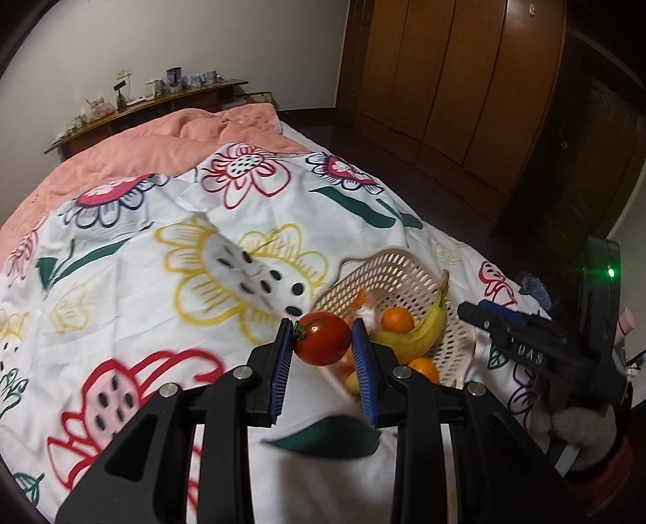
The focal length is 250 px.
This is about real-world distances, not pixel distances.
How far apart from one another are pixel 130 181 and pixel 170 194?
0.291 feet

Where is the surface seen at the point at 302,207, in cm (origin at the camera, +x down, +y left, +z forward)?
(-9.0, 2.8, 38.5)

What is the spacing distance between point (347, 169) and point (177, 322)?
1.657 feet

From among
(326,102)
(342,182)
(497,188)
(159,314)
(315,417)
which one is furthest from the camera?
(326,102)

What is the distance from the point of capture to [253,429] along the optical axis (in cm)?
12.4

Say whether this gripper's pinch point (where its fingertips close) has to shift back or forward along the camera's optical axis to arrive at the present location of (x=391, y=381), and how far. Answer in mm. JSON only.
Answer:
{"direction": "back", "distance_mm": 55}

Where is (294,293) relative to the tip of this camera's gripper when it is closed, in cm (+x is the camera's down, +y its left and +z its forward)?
(0.2, 3.3, 18.4)

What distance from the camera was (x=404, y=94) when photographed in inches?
58.83

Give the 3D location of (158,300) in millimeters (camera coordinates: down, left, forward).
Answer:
(30, 136, 176)

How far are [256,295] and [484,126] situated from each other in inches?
65.61

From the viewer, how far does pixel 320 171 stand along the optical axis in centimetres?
55.5

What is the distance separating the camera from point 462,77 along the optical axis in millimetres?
1052

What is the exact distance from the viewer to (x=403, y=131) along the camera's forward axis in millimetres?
1700

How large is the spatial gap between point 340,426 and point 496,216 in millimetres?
1733

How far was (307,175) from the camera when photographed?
444mm

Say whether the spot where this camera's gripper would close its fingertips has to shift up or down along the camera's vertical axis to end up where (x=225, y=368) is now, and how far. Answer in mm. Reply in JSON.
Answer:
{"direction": "down", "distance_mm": 37}

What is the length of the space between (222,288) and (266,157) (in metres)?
0.35

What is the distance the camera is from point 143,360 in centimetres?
14.7

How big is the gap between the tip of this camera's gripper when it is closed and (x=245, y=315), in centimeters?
8.9

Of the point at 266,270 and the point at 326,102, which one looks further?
the point at 326,102

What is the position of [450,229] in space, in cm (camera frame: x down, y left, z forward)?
(-23.7, -88.2, 150.6)

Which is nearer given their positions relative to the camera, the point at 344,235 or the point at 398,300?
the point at 398,300

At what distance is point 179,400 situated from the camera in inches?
2.40

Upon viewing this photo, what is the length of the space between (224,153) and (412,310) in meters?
0.47

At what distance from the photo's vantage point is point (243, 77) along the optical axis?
2.02 m

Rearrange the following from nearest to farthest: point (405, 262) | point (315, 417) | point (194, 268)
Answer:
point (315, 417), point (194, 268), point (405, 262)

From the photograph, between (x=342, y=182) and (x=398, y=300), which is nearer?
(x=398, y=300)
